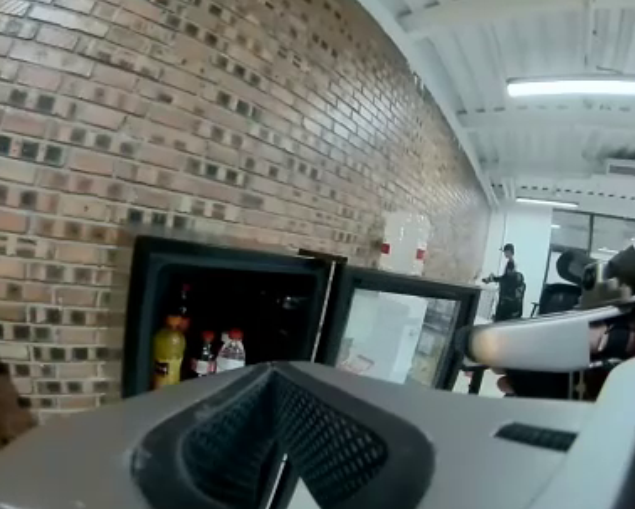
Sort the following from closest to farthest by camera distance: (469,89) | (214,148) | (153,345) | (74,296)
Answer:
(153,345) → (74,296) → (214,148) → (469,89)

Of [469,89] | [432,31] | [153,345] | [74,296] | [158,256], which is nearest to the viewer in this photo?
[158,256]

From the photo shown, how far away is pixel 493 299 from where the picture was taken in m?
3.769

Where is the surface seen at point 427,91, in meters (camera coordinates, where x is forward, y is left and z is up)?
(1.872, -0.981, 1.334)

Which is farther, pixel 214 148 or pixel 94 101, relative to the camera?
pixel 214 148

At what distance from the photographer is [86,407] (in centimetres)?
53.3

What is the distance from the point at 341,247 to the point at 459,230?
2543mm

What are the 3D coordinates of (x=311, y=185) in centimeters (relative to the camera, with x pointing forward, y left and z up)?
(104.7, 2.0, 28.9)

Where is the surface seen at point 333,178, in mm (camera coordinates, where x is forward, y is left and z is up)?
(1142, -79, 345)

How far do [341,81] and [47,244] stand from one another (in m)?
1.319

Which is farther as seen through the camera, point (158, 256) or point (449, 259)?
point (449, 259)

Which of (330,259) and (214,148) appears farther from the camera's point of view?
(214,148)

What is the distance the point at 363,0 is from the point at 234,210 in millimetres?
1500

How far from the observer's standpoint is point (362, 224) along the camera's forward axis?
138.6 centimetres

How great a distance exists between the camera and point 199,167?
0.678m

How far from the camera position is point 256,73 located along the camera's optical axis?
29.25 inches

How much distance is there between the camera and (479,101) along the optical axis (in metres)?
2.511

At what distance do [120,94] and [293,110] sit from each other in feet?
2.056

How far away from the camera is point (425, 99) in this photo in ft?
6.093

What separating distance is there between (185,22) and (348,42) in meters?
0.876

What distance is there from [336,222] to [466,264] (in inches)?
138.55

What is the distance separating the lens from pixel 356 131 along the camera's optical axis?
1218 millimetres

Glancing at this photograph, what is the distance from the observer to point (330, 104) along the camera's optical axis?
104.2 cm
